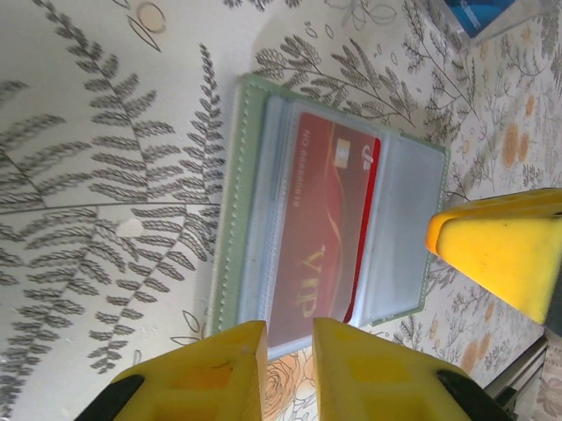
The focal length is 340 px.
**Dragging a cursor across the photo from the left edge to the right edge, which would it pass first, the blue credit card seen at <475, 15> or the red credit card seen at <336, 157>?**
the red credit card

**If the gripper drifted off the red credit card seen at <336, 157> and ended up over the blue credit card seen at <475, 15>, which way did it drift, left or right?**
right

